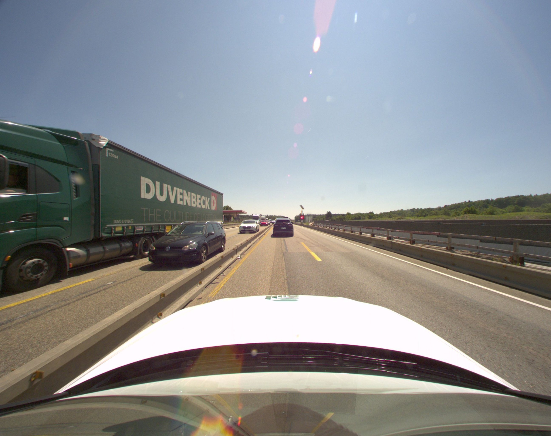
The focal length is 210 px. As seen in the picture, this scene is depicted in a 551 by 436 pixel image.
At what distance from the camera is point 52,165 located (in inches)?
195

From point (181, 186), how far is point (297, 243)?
7368mm

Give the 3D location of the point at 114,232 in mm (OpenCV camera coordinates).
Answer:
(-5397, 510, 6731)

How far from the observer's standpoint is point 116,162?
687cm

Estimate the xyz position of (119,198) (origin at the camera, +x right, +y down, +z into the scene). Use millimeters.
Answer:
(-5374, -612, 6926)

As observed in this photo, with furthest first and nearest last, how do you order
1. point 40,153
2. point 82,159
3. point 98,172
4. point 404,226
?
point 404,226, point 98,172, point 82,159, point 40,153

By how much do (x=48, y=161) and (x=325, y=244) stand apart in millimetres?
11341

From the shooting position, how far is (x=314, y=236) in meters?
18.4

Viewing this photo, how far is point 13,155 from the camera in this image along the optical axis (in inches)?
168

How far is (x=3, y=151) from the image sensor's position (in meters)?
4.12

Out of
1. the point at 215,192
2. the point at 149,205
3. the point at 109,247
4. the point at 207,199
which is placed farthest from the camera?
the point at 215,192

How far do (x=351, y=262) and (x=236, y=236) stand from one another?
12766mm

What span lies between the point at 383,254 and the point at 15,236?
11005 mm

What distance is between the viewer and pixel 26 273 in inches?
177

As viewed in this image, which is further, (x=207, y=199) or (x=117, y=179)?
(x=207, y=199)

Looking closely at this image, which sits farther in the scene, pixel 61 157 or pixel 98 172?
pixel 98 172

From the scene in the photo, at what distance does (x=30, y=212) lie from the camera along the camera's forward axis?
4508 millimetres

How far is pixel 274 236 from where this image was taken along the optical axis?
17538mm

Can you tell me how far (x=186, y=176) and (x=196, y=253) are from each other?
6228 mm

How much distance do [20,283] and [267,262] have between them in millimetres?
5810

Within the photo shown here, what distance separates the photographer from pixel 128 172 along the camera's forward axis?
7385 millimetres

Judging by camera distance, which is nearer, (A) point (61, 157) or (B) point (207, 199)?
(A) point (61, 157)

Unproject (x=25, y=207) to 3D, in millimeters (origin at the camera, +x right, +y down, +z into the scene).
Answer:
(-5417, -191, 4403)
